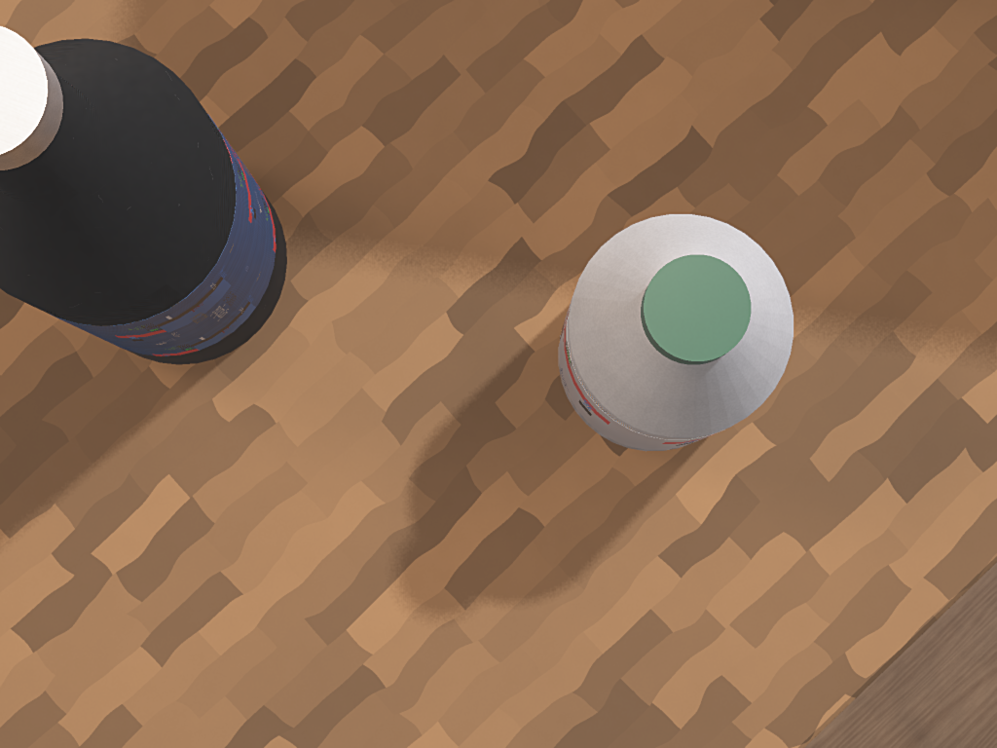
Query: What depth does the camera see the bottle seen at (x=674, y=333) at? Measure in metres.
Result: 0.595
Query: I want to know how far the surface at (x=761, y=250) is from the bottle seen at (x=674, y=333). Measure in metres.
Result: 0.067
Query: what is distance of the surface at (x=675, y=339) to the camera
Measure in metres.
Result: 0.595
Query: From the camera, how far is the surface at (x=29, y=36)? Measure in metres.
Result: 0.777
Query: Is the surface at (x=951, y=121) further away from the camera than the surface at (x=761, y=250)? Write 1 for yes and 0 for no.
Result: 1
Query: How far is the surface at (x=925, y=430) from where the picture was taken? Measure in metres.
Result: 0.767
